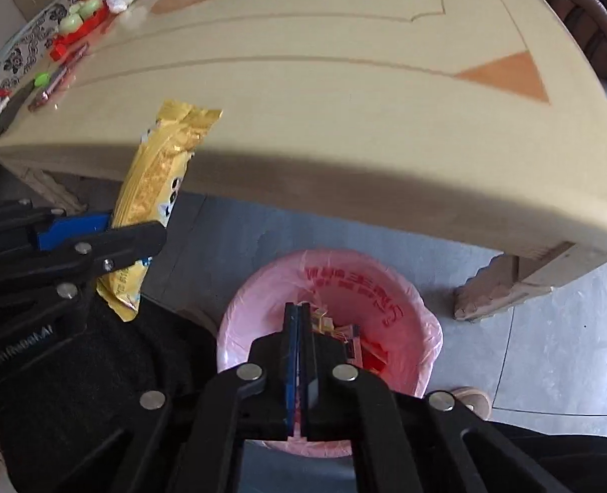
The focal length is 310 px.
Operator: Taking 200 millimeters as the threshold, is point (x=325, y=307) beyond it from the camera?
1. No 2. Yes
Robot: 2.
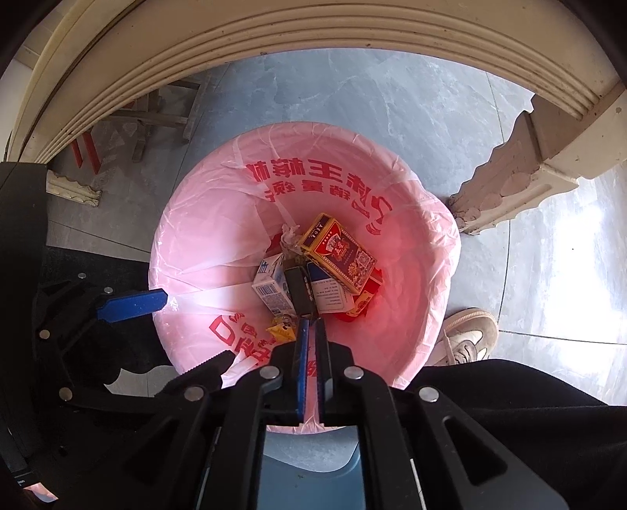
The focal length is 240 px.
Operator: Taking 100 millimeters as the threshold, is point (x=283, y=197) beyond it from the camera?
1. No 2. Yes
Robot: 2.
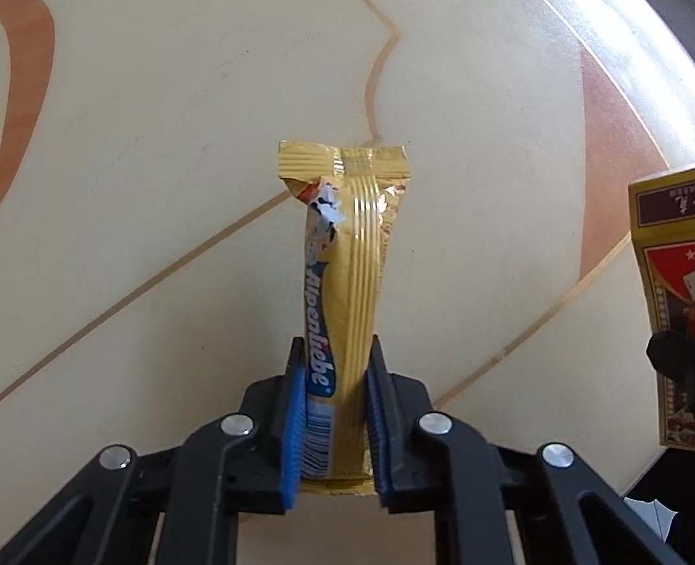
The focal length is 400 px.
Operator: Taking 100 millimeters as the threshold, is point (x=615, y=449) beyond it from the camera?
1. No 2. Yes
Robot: 2.
